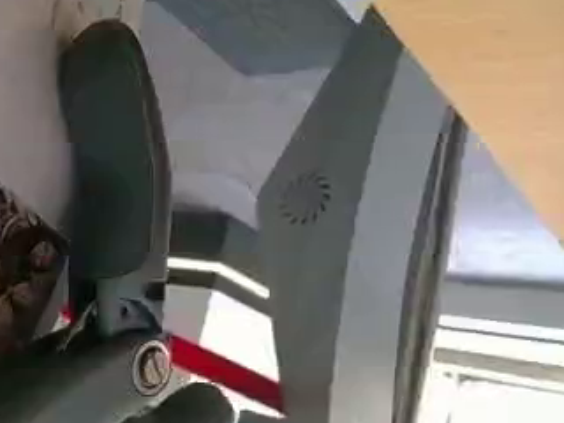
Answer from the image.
Of the point at column 367, row 300 and the point at column 245, row 284, the one in front from the camera's view is the point at column 367, row 300.
The distance from the camera to the point at column 314, row 406 is 1.2 metres.
From the viewpoint of this photo, the point at column 282, row 263 is 1.3 metres away.
The camera sees the point at column 492, row 108 at a depth of 0.4 metres.
Relative to the camera, the point at column 339, row 337 sits at a depth of 1.2 metres.
Relative to the camera, the point at column 230, row 224 sits at a depth of 3.4 metres.
